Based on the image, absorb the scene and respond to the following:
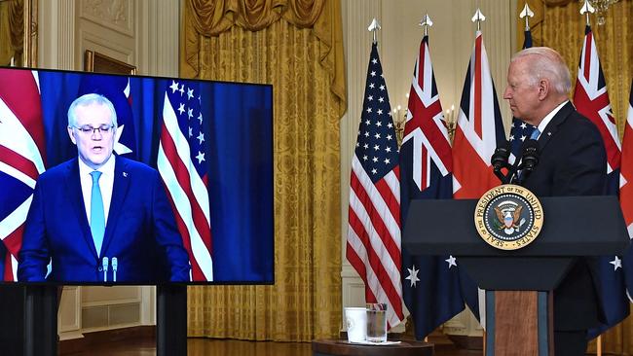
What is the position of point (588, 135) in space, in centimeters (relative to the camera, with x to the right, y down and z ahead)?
(82, -13, 255)

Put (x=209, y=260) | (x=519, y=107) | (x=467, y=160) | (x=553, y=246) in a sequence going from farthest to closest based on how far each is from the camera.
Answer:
(x=467, y=160), (x=209, y=260), (x=519, y=107), (x=553, y=246)

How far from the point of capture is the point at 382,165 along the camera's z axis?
284 inches

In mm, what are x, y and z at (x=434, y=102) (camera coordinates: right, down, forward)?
(971, -620, 6988)

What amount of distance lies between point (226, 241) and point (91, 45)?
5.36m

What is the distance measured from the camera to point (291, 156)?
9.11 meters

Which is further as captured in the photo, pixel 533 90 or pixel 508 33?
pixel 508 33

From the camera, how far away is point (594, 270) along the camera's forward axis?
97.0 inches

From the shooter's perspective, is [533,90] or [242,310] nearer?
[533,90]

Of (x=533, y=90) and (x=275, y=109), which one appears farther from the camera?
(x=275, y=109)

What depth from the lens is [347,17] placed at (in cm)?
901

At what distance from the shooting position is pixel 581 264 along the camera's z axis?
2.46 meters

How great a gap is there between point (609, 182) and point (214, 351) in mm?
3832

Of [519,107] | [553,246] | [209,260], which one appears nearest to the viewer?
[553,246]

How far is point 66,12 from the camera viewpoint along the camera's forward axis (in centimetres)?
809

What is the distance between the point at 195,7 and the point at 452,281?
4.63m

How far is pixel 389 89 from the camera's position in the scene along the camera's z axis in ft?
28.7

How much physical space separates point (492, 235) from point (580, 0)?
19.7ft

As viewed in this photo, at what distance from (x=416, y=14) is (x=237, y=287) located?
3489 mm

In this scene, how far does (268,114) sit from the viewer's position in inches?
155

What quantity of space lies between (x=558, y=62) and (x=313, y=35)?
6.64 metres

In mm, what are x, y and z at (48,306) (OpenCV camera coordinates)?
(-1162, 559, 3688)

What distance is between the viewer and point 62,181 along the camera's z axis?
3.60m
